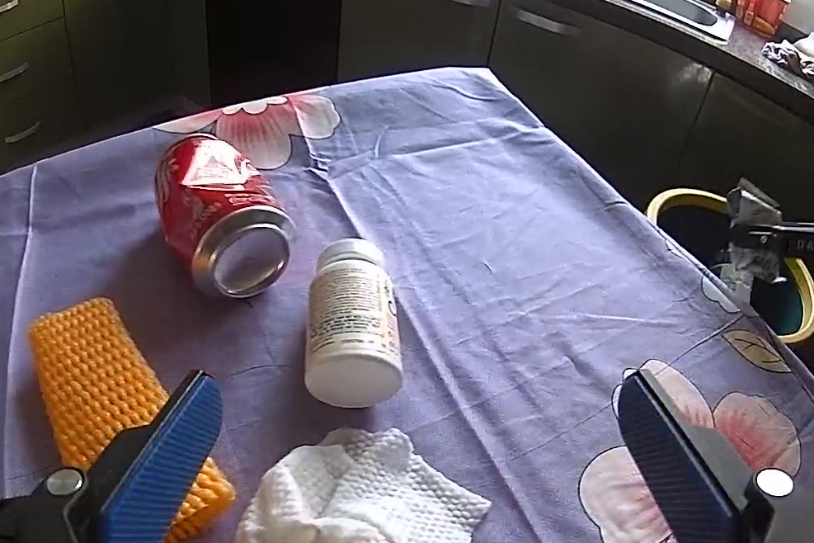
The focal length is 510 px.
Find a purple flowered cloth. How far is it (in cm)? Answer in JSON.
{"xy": [535, 285], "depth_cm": 33.4}
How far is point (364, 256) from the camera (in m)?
0.274
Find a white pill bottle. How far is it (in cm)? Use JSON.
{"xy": [351, 352], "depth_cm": 22.0}
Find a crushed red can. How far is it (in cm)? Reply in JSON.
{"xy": [223, 222], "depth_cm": 25.0}
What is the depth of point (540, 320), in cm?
31.0
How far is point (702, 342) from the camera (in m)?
0.310
